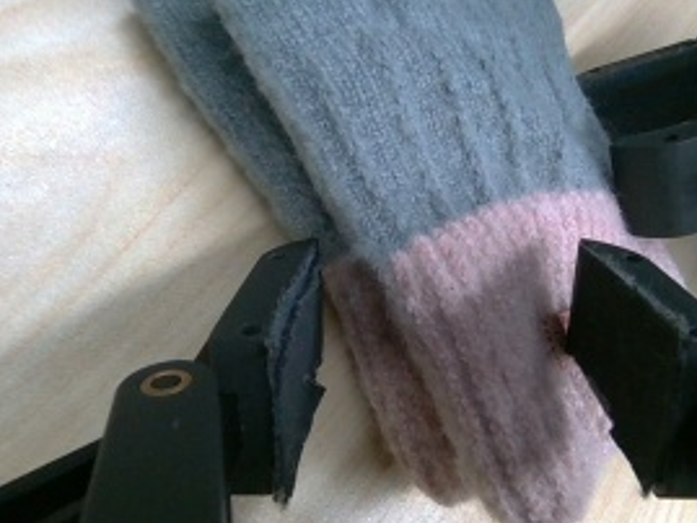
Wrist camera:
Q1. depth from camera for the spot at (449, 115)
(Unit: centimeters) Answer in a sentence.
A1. It's 9.6 centimeters away.

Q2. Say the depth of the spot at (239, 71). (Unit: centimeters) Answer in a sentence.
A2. It's about 9.6 centimeters away.

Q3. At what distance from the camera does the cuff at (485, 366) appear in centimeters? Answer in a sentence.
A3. It's roughly 8.4 centimeters from the lens.

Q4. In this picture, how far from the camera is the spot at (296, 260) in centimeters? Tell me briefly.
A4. Roughly 8.7 centimeters.

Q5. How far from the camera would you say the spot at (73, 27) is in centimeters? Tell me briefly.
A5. Somewhere near 10.9 centimeters.

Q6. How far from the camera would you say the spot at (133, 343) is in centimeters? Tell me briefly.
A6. Looks like 10.1 centimeters.

